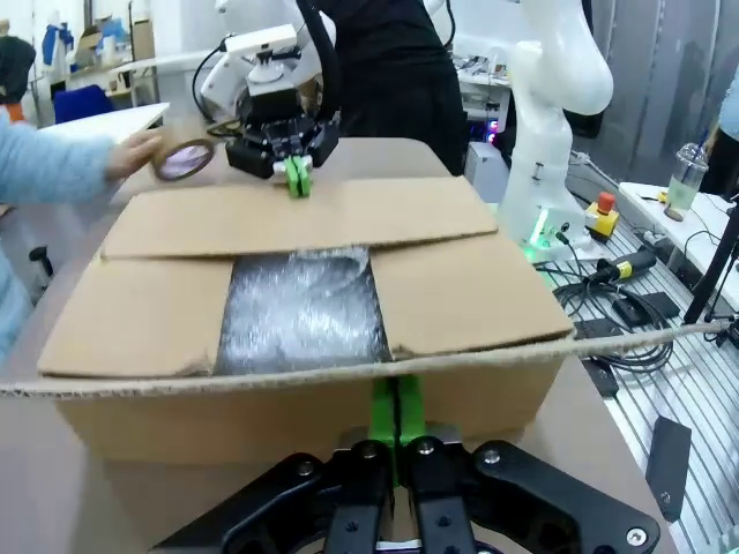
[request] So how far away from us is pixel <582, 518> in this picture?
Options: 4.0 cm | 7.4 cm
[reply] 7.4 cm
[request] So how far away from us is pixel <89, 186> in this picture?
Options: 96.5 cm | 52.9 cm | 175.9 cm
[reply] 52.9 cm
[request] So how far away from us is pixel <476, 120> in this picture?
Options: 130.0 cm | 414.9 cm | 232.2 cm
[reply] 232.2 cm
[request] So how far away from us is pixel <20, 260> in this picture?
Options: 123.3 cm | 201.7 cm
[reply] 201.7 cm
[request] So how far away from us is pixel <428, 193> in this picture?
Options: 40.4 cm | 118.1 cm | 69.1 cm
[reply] 40.4 cm
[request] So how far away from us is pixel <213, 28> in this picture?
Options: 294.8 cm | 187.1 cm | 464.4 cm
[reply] 294.8 cm
